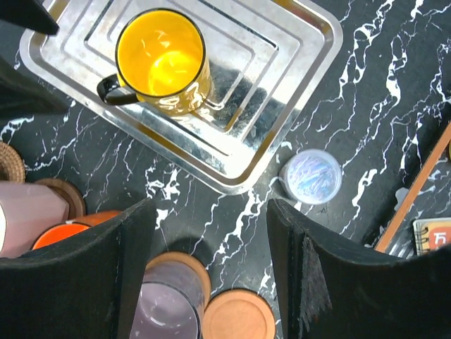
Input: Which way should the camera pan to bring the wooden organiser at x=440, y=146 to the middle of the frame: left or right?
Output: right
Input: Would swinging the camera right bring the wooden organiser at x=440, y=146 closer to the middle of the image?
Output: yes
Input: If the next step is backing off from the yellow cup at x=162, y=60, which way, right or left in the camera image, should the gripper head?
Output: right
